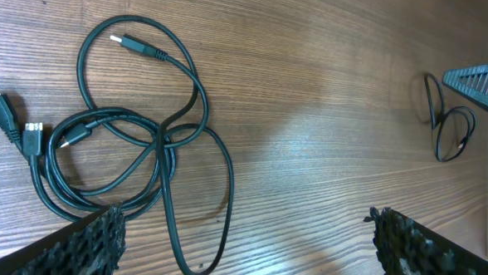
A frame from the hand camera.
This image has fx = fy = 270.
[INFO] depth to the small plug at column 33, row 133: 213 millimetres
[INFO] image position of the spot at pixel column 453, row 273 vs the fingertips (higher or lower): Lower
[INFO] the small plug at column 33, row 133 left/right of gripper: Left
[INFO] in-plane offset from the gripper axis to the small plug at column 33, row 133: Left by 178 millimetres; down by 27 millimetres
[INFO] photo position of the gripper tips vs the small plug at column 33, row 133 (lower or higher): Lower
